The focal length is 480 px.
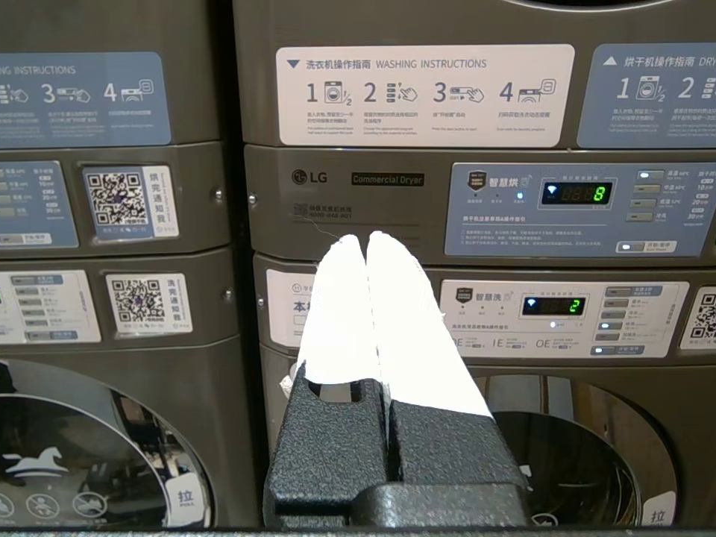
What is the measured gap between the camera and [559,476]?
728 millimetres

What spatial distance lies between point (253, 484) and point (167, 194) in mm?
500

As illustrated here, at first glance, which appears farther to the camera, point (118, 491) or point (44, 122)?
point (118, 491)

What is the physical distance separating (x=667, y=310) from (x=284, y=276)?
454mm

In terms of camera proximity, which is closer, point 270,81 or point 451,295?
point 270,81

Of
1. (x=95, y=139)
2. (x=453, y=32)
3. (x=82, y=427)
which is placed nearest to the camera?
(x=453, y=32)

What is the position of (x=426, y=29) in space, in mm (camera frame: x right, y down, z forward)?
(63, -223, 457)

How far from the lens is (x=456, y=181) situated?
51.4 cm

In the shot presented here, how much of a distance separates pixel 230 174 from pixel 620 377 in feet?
1.80

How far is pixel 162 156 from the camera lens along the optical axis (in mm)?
529

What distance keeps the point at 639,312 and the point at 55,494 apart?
0.88m

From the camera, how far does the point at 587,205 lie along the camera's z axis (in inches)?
20.77

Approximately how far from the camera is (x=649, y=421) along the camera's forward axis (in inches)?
26.77

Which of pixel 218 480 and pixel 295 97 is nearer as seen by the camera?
pixel 295 97

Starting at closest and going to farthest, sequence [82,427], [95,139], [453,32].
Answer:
1. [453,32]
2. [95,139]
3. [82,427]

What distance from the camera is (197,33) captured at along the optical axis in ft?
1.63

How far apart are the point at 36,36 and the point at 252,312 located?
1.320ft

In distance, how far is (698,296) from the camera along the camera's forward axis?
0.59 meters

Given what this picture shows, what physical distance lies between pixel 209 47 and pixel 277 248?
0.758 ft

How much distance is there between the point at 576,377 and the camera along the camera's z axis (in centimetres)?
63.0

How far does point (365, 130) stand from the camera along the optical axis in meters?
0.50

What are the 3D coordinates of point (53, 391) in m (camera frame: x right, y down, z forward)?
(-0.430, 0.174, 0.654)

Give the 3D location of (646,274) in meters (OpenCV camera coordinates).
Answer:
(0.324, 0.006, 0.569)
